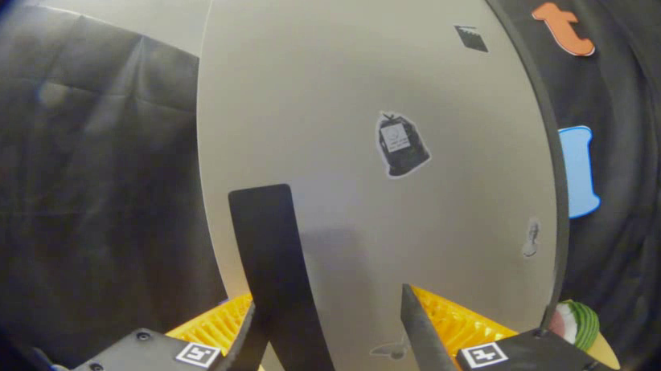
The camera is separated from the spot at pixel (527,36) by 48.9 centimetres.
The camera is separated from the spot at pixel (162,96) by 70.8 centimetres.
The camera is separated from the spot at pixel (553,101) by 49.4 centimetres.
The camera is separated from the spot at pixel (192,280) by 73.8 centimetres.
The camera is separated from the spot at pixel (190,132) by 83.3 centimetres.
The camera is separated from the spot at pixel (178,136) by 78.8 centimetres.
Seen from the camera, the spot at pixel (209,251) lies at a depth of 83.8 centimetres.
